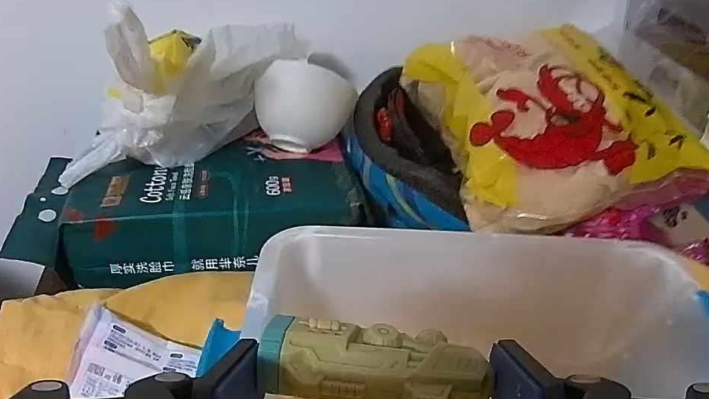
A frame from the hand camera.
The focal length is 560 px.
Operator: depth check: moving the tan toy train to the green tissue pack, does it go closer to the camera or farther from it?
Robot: farther
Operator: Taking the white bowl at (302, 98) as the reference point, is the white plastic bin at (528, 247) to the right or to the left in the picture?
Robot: right
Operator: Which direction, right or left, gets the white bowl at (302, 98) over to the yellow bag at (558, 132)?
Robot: right
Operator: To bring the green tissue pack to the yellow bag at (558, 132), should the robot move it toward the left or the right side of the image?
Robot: right
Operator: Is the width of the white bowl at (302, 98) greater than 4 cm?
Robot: Yes.
